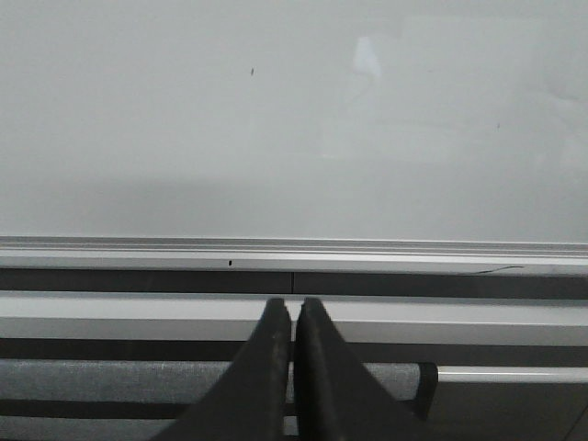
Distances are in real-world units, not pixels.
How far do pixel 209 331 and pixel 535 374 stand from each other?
198 millimetres

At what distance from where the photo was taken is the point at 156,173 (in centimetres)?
18.7

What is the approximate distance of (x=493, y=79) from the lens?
0.167 metres

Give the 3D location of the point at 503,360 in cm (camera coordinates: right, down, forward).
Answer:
(11.9, 9.1, 26.2)

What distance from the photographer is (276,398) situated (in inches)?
2.80

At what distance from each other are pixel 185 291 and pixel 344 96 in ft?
0.405

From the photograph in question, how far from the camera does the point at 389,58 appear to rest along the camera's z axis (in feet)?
0.531

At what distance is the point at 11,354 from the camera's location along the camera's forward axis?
25.1cm

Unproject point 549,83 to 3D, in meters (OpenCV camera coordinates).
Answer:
(0.094, -0.044, 0.168)

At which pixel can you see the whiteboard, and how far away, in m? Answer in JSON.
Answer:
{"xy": [294, 120], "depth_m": 0.175}

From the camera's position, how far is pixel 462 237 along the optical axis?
0.210 metres

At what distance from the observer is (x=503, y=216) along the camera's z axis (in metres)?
0.203

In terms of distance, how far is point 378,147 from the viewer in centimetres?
18.2

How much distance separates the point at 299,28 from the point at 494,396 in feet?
0.836

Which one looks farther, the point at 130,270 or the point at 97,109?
the point at 130,270

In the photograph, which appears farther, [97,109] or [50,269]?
[50,269]

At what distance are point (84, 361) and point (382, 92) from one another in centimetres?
21.7

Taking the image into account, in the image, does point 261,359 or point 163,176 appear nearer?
point 261,359
